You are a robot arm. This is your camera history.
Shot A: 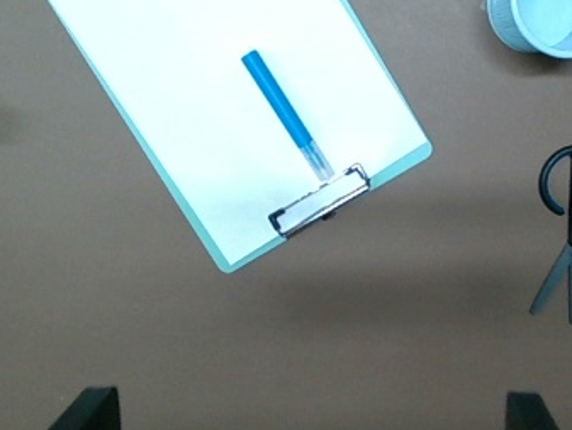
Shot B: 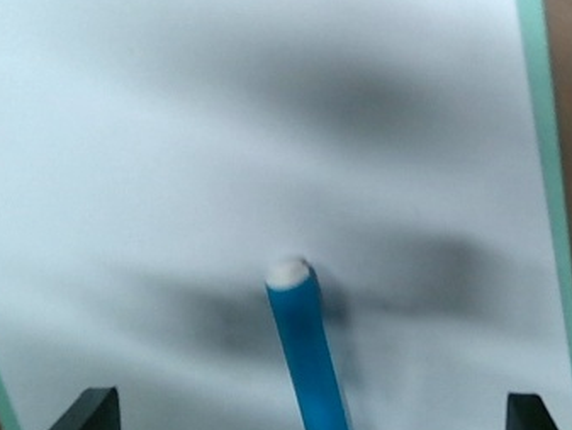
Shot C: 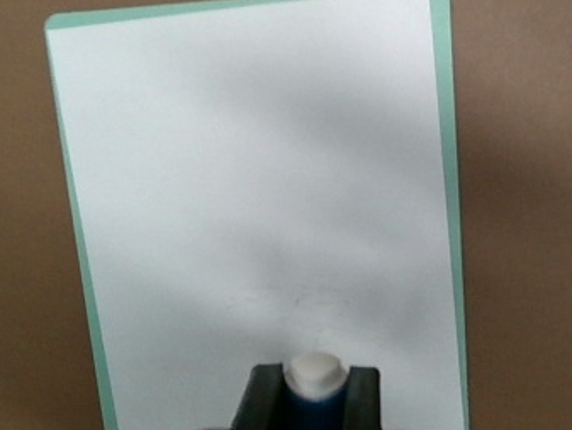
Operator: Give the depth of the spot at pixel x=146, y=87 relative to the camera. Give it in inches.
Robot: ~14.6 in.
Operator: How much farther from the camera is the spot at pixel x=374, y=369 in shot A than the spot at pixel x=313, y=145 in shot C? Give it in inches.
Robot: 10.2 in.
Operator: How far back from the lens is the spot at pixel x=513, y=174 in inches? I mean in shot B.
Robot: ~8.4 in.
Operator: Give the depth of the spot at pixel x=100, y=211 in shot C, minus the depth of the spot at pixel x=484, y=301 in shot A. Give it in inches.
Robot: -7.9 in.
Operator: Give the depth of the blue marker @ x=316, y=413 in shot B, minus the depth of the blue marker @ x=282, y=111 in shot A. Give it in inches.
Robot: -12.9 in.
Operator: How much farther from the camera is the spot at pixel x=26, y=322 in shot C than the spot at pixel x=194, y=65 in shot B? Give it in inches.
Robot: 8.1 in.
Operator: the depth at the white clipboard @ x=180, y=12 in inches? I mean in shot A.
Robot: ~22.5 in.
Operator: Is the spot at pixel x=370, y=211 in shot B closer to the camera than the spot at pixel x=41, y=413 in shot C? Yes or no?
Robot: Yes.
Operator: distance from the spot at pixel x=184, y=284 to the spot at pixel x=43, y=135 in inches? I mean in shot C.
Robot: ~4.6 in.
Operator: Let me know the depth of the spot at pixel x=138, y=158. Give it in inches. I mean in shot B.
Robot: ~9.1 in.
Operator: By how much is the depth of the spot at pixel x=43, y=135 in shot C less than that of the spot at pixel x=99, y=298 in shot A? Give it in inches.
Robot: 9.7 in.
